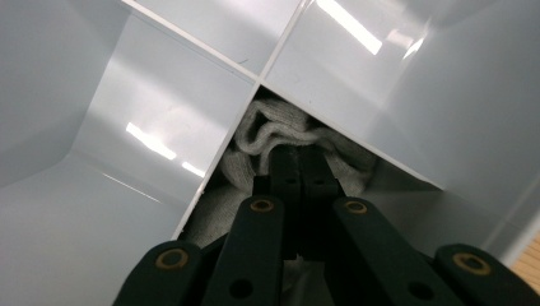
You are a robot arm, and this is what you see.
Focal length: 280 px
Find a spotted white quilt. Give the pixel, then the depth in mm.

No spotted white quilt in view, so I can't say.

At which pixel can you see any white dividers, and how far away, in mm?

<159, 82>, 120 millimetres

